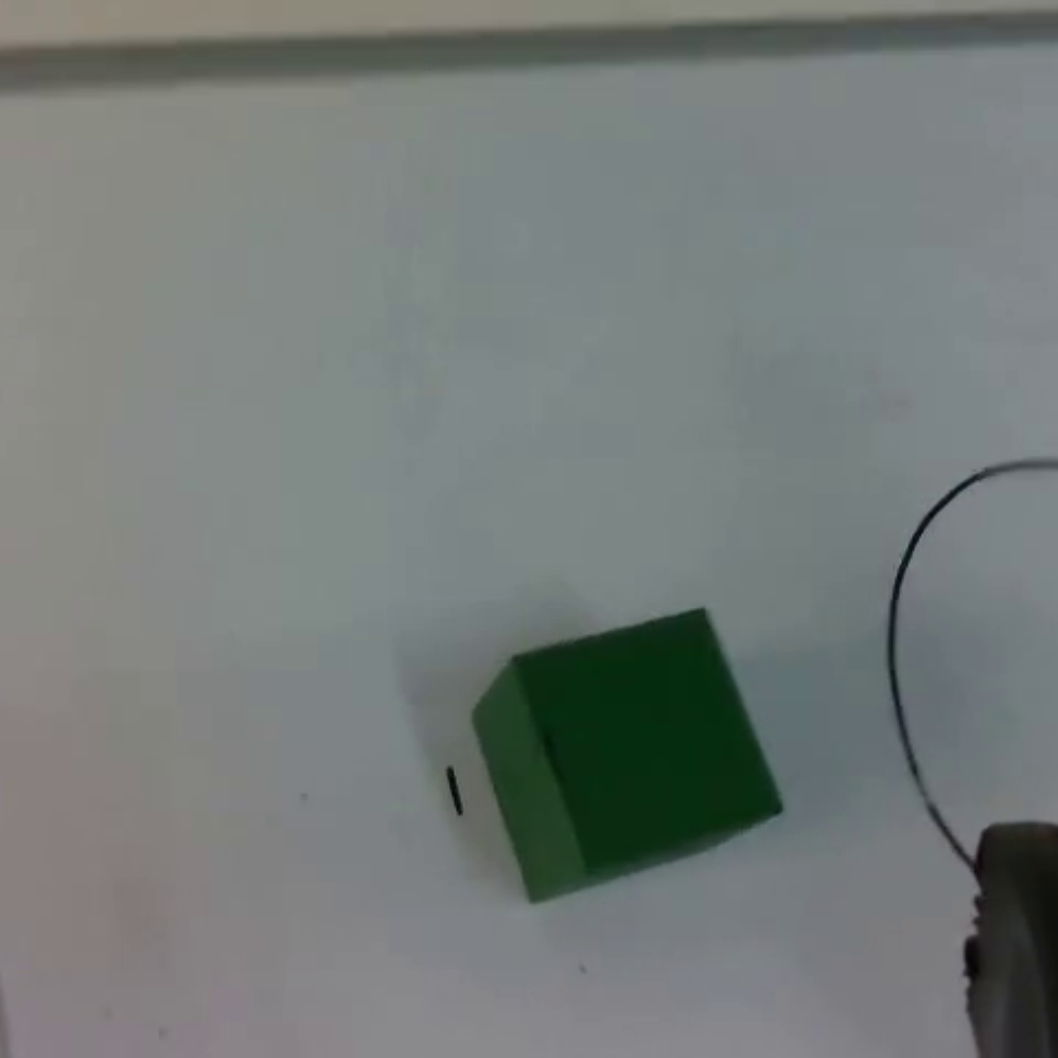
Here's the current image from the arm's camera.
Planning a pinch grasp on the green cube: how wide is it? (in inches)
~2.5 inches.
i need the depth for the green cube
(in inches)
~11.5 inches.
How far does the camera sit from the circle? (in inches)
~14.9 inches.
